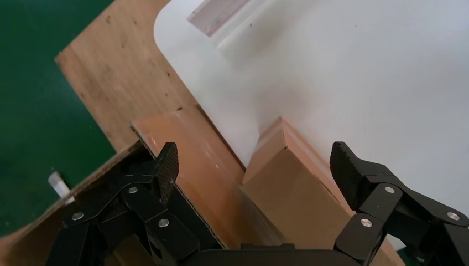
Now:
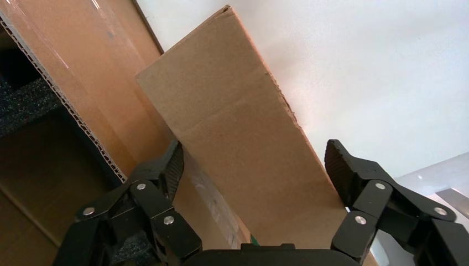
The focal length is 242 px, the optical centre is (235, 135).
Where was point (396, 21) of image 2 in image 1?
[399, 86]
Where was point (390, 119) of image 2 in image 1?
[422, 162]
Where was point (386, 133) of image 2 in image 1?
[423, 174]
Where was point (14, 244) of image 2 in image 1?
out of view
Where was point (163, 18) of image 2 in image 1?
[217, 118]
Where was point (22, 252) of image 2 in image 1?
out of view
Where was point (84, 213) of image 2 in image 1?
on the gripper
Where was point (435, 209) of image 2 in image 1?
on the gripper
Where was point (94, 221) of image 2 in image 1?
on the gripper
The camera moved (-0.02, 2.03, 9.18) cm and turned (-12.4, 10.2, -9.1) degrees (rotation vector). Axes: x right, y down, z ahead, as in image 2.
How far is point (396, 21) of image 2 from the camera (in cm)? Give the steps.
Same point in image 1: (399, 86)
Lens distortion: small
Corrected for the turn = (399, 86) rotated by (12.4, -10.2, 9.1) degrees = (358, 59)
Disparity in x = 358 − 396 = -38 px
Pixels from centre = 358 − 235 = 123 px
Depth = (focal length × move right − pixels from centre × move ahead) ÷ disparity = (242 × (-0.02) − 123 × 9.18) ÷ (-38) = (-4.84 − 1129.14) ÷ (-38) = -1133.98 ÷ (-38) = 29.8 cm
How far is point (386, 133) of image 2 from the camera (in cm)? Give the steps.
Same point in image 1: (423, 174)
Lens distortion: small
Corrected for the turn = (423, 174) rotated by (12.4, -10.2, 9.1) degrees = (356, 142)
Disparity in x = 356 − 386 = -30 px
Pixels from centre = 356 − 235 = 121 px
Depth = (focal length × move right − pixels from centre × move ahead) ÷ disparity = (242 × (-0.02) − 121 × 9.18) ÷ (-30) = (-4.84 − 1110.78) ÷ (-30) = -1115.62 ÷ (-30) = 37.2 cm
